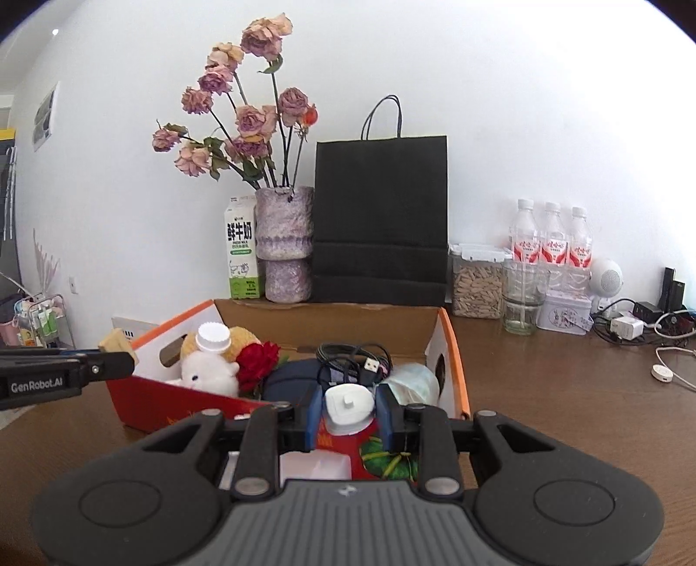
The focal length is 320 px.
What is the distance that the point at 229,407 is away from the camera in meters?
0.214

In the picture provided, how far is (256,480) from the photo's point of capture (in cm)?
5.8

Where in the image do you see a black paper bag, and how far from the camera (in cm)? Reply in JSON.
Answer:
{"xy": [380, 217], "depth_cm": 56.3}

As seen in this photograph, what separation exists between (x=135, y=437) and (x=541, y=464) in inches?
13.27

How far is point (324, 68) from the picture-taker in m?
0.585

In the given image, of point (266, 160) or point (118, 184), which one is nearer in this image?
point (266, 160)

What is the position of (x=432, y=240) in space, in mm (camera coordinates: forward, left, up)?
(539, -145, 128)

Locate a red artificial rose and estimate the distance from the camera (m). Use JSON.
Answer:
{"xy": [257, 358], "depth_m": 0.328}

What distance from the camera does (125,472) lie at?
51 millimetres

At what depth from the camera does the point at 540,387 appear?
33.5 centimetres

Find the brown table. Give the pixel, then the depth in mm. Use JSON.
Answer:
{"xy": [565, 392], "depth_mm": 318}

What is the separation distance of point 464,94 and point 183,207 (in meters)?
0.788

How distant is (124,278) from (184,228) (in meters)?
0.406

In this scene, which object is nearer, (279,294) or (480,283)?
(480,283)

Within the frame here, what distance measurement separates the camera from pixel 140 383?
23.2cm

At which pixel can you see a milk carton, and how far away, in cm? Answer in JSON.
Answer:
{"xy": [242, 252], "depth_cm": 68.7}

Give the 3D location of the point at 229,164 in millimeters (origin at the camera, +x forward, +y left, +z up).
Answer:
(585, 244, 308)

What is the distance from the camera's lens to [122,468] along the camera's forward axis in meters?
0.051

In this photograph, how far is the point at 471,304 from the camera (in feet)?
1.845

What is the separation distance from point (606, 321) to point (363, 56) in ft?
2.518

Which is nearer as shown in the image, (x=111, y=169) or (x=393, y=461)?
(x=393, y=461)

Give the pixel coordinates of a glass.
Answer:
(522, 296)
